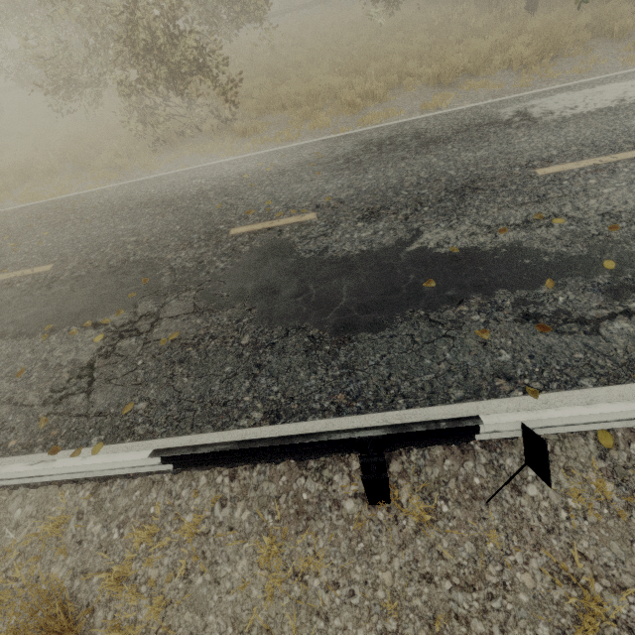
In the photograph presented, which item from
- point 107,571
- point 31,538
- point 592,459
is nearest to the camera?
point 592,459

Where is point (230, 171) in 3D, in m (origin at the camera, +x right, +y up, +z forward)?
(-2.05, 3.45, 7.49)

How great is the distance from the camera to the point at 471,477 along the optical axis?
2.75 m

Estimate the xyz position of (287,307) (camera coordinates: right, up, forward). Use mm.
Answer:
(-401, 138, 4203)

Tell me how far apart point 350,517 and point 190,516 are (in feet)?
4.99

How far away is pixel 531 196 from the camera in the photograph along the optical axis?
4.66 metres

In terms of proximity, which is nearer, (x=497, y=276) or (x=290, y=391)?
(x=290, y=391)

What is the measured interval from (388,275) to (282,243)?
1.85 meters

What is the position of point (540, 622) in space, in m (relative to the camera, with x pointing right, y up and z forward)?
(1.52, -2.08, 2.16)

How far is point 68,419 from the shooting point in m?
3.78

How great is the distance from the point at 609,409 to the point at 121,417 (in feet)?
14.7

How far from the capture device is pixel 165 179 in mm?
8016

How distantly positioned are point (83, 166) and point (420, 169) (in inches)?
422

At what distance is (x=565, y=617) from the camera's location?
2156 millimetres

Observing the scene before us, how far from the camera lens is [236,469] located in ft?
10.4

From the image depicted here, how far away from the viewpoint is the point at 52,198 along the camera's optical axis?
343 inches

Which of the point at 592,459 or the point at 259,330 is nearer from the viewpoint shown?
the point at 592,459

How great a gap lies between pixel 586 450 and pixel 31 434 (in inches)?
227

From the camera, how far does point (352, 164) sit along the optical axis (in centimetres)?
644

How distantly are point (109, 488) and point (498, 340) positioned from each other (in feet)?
14.3

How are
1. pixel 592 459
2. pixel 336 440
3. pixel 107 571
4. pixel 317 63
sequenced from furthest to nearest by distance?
1. pixel 317 63
2. pixel 107 571
3. pixel 592 459
4. pixel 336 440

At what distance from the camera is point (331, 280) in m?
4.35

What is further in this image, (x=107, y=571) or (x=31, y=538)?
(x=31, y=538)
